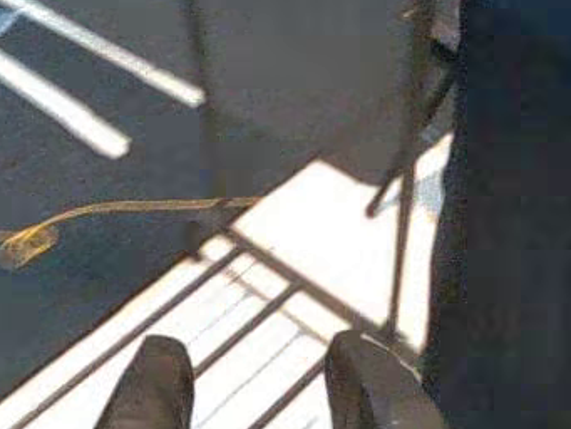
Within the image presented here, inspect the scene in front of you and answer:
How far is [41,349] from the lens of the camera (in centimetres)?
95.6

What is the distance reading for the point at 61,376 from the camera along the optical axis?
932 mm

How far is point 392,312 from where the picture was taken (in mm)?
861

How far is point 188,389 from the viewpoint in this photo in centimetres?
9.2

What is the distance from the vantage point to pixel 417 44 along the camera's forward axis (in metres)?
0.615

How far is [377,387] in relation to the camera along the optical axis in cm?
8.2

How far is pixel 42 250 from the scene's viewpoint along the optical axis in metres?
1.090

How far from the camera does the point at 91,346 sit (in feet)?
3.187

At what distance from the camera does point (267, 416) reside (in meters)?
0.867

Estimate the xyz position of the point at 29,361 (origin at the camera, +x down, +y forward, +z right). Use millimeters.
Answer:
(212, 941, -369)
